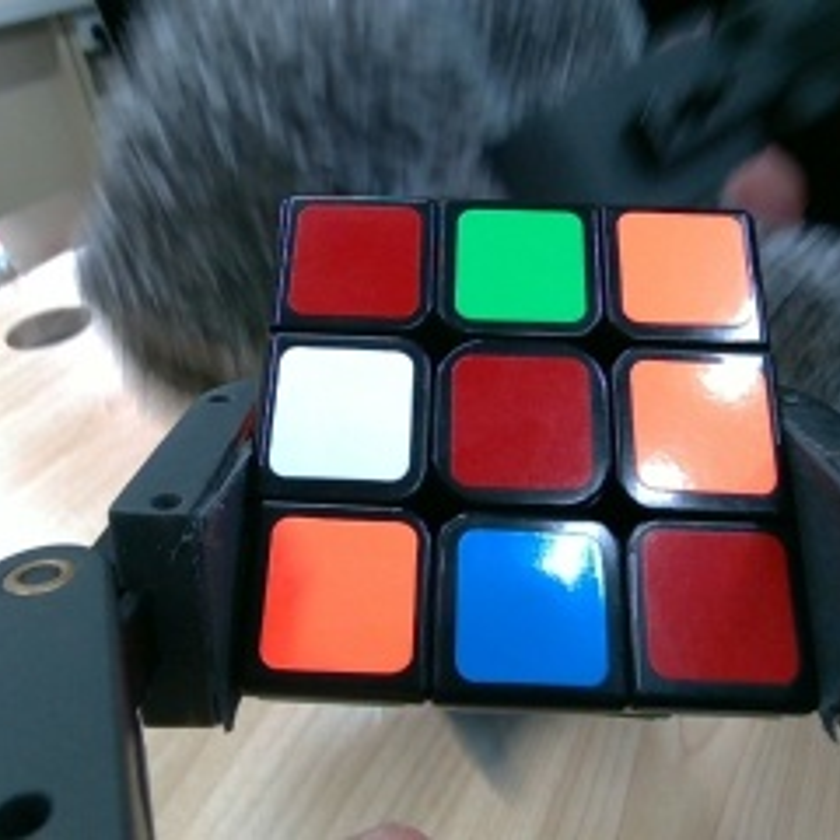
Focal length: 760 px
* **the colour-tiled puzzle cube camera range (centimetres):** 8.3
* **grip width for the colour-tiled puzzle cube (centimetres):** 5.9
